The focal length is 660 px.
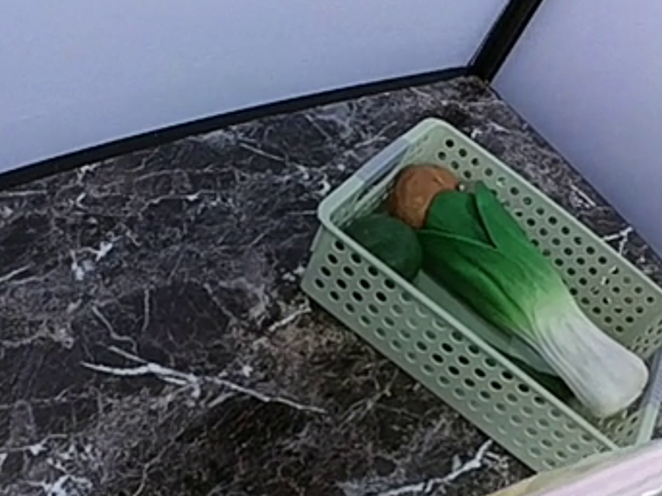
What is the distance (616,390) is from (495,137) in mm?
402

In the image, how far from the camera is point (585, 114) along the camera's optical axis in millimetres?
846

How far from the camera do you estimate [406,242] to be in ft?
1.666

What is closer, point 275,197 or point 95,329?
point 95,329

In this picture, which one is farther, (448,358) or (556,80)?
(556,80)

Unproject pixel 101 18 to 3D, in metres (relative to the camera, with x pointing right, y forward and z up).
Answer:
(-0.176, 0.467, 0.176)

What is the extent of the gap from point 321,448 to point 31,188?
11.81 inches

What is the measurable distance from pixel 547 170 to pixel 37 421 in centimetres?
63.6

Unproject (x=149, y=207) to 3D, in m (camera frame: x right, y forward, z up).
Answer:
(-0.146, 0.519, 0.033)

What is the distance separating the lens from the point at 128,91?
1.779 ft

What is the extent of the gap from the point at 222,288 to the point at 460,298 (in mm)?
207

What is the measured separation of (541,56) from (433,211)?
0.449 metres

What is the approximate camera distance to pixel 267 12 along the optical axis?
1.911ft

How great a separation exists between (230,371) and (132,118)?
25.7 centimetres

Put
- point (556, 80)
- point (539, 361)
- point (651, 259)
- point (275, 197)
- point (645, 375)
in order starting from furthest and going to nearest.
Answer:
point (556, 80), point (651, 259), point (275, 197), point (539, 361), point (645, 375)

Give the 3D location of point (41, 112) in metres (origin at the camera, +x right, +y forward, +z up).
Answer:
(-0.232, 0.492, 0.110)

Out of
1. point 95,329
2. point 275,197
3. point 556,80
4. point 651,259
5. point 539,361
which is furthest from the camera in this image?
point 556,80

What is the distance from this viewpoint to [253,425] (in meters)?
0.429

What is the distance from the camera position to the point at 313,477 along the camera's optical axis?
419 millimetres

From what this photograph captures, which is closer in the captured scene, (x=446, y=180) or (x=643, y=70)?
(x=446, y=180)

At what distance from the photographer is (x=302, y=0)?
0.602 meters

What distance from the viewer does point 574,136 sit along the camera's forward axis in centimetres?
86.7

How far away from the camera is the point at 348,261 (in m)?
0.469
